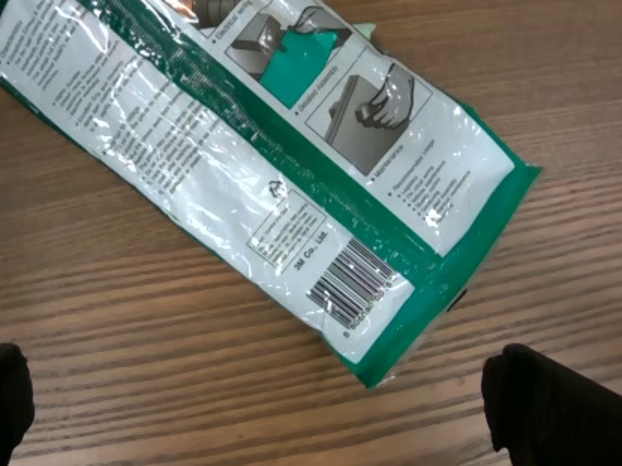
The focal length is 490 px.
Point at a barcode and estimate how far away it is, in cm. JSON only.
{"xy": [351, 286], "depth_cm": 23.2}
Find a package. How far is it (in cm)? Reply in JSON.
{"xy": [339, 179], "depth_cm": 22.5}
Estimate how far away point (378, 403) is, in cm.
26.4
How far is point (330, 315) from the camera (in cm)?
23.2
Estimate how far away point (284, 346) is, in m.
0.259
